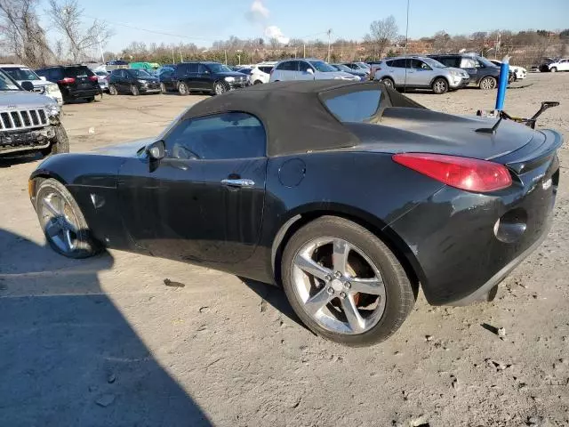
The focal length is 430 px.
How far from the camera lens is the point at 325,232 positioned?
238cm

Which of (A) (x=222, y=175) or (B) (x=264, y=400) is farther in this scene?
(A) (x=222, y=175)

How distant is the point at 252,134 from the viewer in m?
2.77

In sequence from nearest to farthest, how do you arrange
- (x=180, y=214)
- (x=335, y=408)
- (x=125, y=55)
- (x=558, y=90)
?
(x=335, y=408) < (x=180, y=214) < (x=558, y=90) < (x=125, y=55)

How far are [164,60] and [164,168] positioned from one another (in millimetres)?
65966

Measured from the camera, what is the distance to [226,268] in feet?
9.71

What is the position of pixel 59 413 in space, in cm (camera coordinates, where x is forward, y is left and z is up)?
(215, 112, -99)

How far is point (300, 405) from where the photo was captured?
214cm

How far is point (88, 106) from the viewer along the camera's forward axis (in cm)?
1981

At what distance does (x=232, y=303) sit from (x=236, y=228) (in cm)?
65

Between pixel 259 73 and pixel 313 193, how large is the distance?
22.6m

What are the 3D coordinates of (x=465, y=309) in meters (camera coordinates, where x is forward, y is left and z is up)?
(2.87, -1.20, -0.63)

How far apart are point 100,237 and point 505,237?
9.92 feet

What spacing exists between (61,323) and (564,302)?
132 inches

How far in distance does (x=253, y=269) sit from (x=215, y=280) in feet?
2.33

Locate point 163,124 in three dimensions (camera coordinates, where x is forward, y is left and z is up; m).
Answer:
(12.41, 3.48, 2.54)

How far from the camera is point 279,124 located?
2.67 metres

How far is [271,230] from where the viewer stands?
2.59m

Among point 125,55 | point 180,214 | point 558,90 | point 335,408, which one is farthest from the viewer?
point 125,55

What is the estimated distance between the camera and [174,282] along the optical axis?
342 centimetres

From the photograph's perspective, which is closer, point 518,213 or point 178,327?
point 518,213

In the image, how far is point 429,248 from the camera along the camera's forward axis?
6.93ft
